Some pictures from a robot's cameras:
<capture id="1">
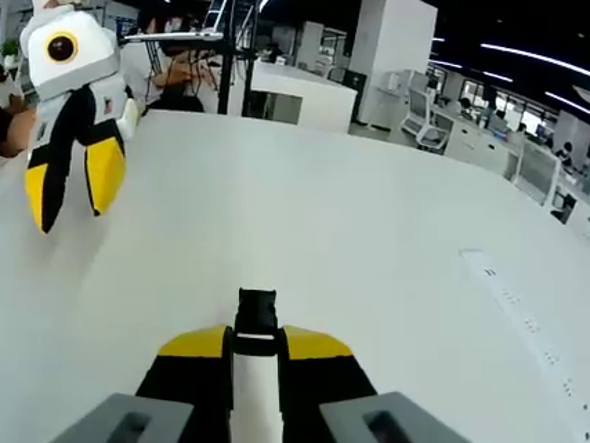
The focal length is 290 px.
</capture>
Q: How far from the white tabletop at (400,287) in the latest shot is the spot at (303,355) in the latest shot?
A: 16 cm
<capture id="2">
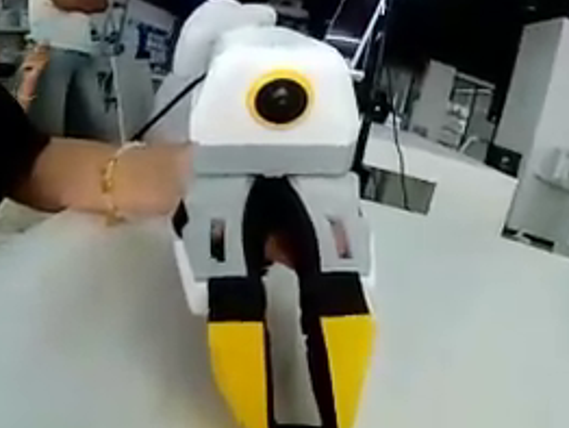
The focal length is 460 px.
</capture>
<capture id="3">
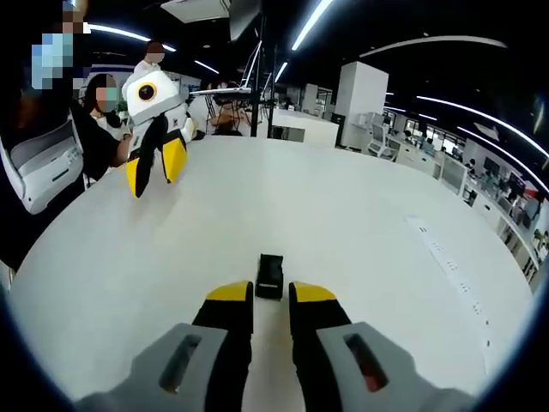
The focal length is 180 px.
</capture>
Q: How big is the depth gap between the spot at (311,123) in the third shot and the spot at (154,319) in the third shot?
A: 175 cm
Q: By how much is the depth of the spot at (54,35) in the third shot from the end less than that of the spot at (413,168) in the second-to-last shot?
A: 187 cm
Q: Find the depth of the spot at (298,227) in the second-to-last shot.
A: 21 cm
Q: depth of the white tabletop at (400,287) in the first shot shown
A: 23 cm
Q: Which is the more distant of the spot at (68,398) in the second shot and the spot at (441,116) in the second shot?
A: The spot at (441,116) in the second shot
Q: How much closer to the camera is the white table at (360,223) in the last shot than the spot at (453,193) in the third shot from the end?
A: 26 cm
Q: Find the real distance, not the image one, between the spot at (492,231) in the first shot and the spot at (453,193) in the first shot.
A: 12 cm
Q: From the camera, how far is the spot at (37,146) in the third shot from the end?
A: 15 cm
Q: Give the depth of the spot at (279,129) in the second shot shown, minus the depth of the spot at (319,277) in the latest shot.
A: 5 cm
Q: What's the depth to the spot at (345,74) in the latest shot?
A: 373 cm
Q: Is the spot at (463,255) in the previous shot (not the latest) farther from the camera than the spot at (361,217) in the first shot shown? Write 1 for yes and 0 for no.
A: 1
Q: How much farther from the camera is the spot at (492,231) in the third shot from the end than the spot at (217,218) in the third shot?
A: 18 cm
